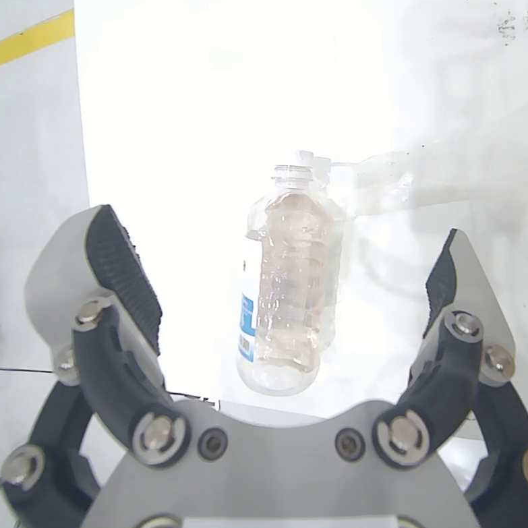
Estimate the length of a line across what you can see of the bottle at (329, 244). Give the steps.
True span ~ 15.4 cm
Edges: (325, 158), (334, 338)
Span in pixels = sqrt((334 - 325)**2 + (338 - 158)**2) = 180 px
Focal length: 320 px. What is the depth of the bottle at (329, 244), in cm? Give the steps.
Depth = focal length * true span / span in pixels = 320 * 15.4 / 180 = 27.4 cm
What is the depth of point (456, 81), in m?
0.231
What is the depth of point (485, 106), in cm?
22.7
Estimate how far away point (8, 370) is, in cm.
138.5
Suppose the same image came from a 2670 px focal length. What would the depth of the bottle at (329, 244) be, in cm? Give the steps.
Depth = focal length * true span / span in pixels = 2670 * 15.4 / 180 = 228.4 cm
